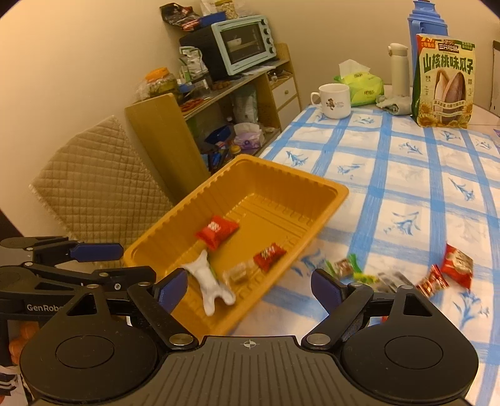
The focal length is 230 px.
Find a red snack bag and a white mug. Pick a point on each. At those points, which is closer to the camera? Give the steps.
Red snack bag: pixel (219, 229), depth: about 35.7 cm
White mug: pixel (334, 95), depth: about 50.8 cm
Depths: 35.7 < 50.8
Closer: red snack bag
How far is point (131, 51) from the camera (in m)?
0.81
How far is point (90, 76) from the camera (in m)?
0.70
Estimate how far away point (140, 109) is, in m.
0.84
